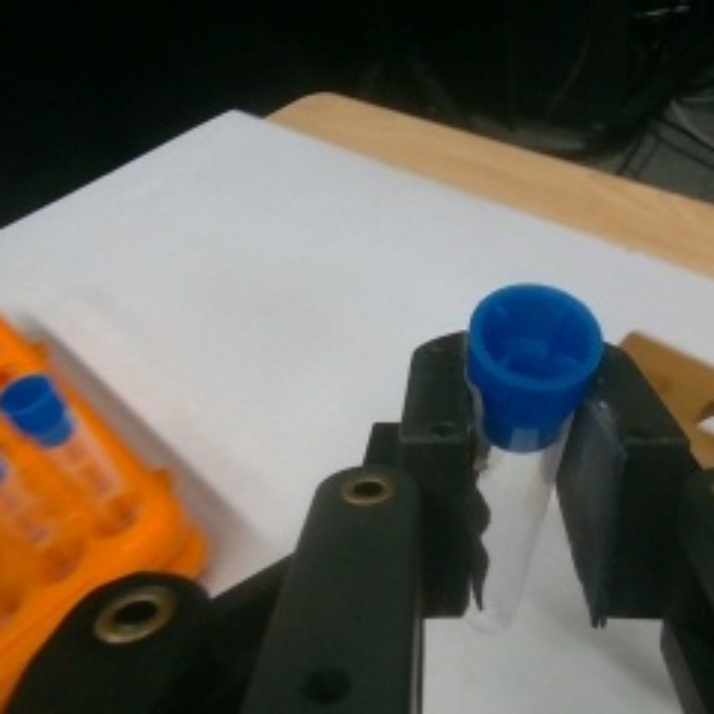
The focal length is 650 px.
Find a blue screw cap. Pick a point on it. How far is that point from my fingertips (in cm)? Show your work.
Where the fingertips would meet: pixel (502, 393), depth ≈ 11.2 cm
Blue screw cap: pixel (28, 403), depth ≈ 18.6 cm
Forward = object depth − fingertip depth = 18.6 − 11.2 = 7.4 cm
Right of the fingertips ≈ -13.1 cm
Down from the fingertips ≈ 0.7 cm
Straight-line distance = √(forward² + right² + down²) = √(7.4² + (-13.1)² + 0.7²) = 15.1 cm
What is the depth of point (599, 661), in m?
0.226
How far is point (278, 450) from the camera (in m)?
0.308
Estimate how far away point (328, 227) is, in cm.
43.5
